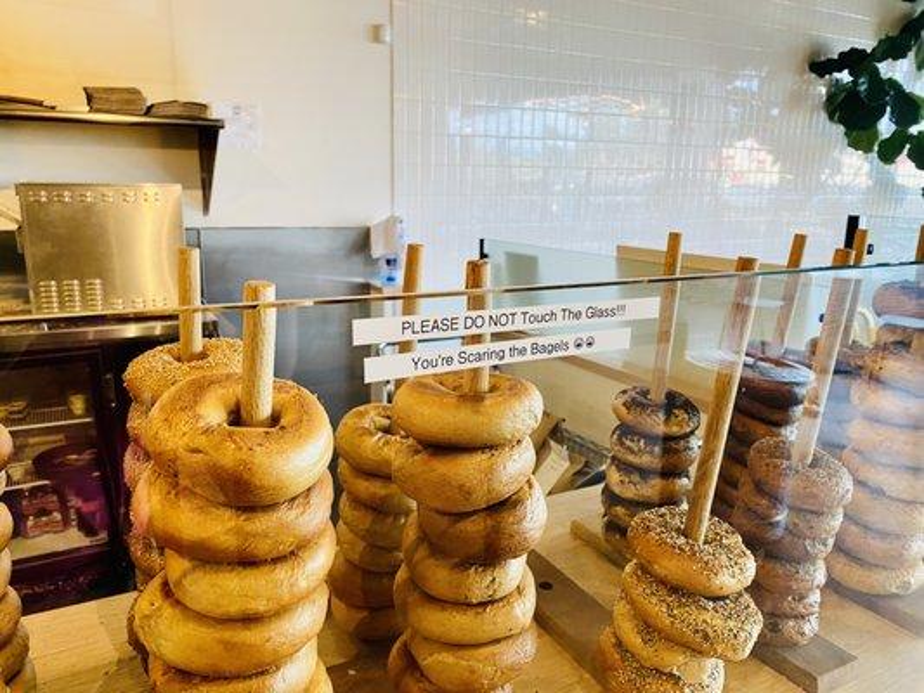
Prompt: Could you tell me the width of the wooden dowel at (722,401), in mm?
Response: 17 mm

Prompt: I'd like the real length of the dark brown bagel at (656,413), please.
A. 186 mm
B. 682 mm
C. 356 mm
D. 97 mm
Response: D

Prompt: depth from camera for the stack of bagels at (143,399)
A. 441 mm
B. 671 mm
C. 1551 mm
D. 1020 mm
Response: B

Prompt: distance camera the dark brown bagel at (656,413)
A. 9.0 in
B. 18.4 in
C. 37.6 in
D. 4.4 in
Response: C

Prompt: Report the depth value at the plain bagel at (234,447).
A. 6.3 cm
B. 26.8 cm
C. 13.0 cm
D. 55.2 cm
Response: D

